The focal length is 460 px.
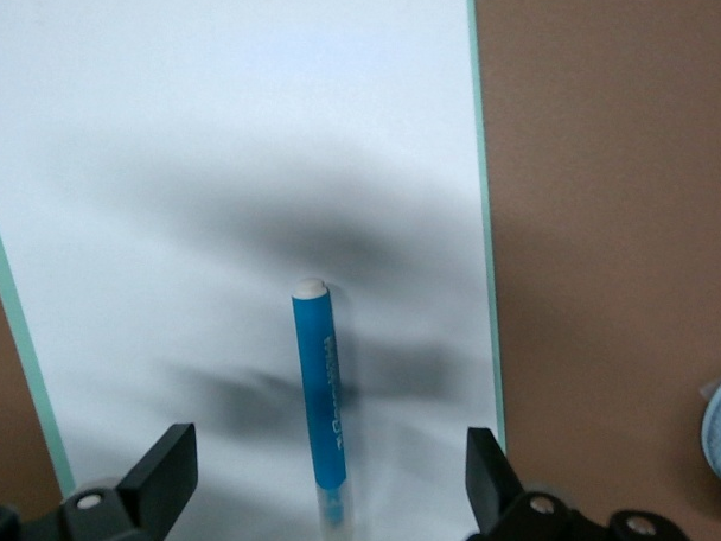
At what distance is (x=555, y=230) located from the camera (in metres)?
0.20

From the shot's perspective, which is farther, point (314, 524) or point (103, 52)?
point (314, 524)

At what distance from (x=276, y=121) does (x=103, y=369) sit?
0.14 meters

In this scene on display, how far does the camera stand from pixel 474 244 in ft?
0.66

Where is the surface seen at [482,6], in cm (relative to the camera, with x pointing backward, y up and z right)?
(-18.3, 10.6, 4.9)

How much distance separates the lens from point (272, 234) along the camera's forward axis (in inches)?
7.91

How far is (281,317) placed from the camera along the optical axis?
8.23 inches

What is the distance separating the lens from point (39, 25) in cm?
18.3

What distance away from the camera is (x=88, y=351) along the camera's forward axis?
213 mm

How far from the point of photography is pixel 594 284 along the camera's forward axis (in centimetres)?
20.7

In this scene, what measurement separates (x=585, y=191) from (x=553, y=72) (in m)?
0.05

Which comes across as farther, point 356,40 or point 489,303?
point 489,303

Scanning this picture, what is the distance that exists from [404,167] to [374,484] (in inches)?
6.06

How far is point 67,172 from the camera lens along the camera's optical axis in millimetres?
195

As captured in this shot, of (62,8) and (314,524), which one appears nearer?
(62,8)

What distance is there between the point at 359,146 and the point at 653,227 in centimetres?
13.5

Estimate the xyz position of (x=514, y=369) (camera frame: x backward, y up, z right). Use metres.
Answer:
(-0.216, -0.047, 0.073)
